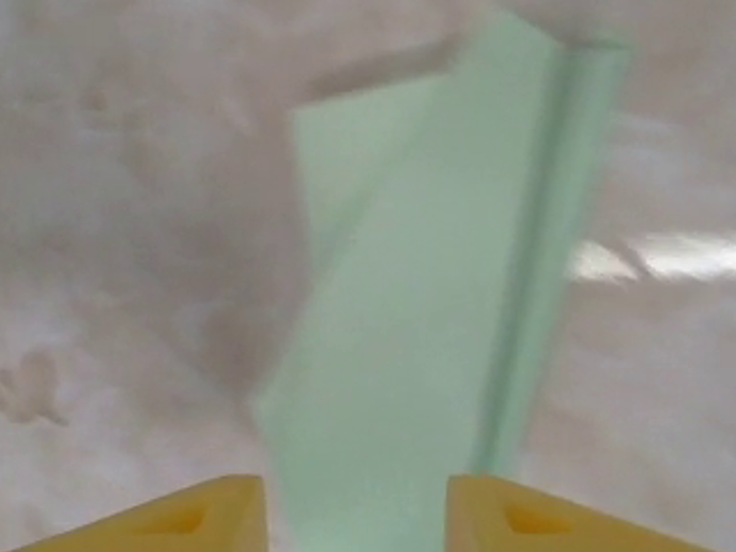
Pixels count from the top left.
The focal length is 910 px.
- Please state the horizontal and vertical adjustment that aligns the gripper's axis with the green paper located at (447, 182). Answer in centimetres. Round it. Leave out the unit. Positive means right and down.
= 2, 2
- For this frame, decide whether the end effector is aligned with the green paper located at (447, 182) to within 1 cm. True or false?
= false
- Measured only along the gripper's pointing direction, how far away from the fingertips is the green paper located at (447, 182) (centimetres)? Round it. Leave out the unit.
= 12
